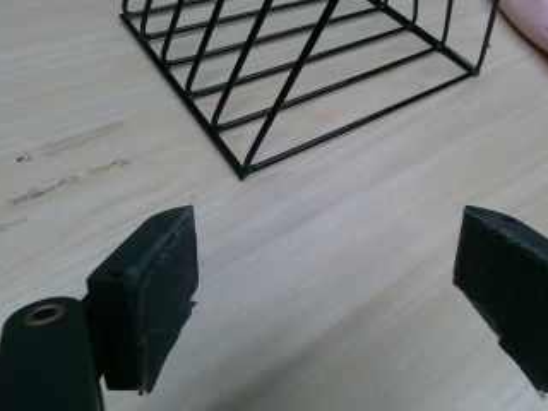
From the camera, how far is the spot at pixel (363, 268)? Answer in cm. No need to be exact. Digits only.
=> 17
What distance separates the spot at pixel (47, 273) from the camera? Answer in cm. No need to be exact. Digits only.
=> 15
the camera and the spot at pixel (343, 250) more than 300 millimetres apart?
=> no
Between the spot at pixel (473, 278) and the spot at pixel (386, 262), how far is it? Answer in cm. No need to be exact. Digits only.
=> 8
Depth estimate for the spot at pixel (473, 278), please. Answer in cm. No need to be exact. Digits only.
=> 9
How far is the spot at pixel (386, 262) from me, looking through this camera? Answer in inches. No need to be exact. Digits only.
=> 7
